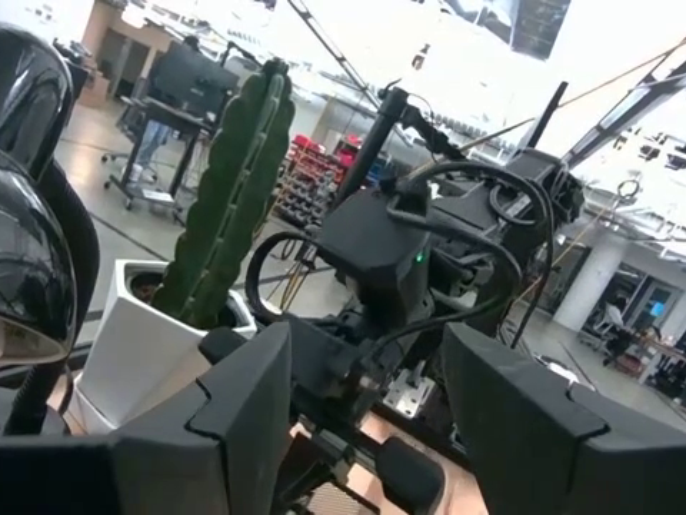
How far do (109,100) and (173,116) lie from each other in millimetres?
1538

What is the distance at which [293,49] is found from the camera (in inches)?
169.88

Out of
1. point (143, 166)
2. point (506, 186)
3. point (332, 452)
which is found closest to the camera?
point (332, 452)

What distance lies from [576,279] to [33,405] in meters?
4.689

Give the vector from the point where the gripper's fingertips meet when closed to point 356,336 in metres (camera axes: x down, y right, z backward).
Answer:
(0.033, 0.003, -0.202)

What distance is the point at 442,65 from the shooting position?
3.916 metres

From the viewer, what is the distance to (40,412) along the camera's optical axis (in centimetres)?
34.0

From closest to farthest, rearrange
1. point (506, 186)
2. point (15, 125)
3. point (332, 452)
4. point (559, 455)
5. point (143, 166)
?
point (559, 455), point (15, 125), point (332, 452), point (506, 186), point (143, 166)

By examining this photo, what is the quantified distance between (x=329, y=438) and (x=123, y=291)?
8.28 inches

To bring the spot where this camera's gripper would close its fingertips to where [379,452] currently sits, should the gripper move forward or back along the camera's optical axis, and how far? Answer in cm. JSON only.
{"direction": "forward", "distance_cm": 16.2}

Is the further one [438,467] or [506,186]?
[506,186]

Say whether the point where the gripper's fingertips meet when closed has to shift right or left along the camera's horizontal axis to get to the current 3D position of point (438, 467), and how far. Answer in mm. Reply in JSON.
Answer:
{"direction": "right", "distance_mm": 49}

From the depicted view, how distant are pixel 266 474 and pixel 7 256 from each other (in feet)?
0.537

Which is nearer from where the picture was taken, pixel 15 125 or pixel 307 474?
pixel 15 125

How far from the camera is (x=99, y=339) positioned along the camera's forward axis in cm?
38.1

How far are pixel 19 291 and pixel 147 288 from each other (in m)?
0.244

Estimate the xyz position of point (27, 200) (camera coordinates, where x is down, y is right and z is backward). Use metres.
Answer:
(-0.025, -0.139, -0.198)

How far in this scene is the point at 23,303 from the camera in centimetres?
18.3

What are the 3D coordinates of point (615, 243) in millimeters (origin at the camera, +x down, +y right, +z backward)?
(-122, 2467, -4267)

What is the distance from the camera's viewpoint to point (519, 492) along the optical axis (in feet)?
0.240

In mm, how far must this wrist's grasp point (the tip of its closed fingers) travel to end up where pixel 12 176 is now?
178

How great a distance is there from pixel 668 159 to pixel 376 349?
14.485 feet

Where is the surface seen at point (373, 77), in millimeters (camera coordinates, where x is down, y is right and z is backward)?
(-1565, 265, -4068)

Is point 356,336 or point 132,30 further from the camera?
point 132,30

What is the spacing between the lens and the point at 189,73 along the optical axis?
340.7 cm

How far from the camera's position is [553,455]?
2.53 inches

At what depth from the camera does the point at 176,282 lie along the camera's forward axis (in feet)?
1.304
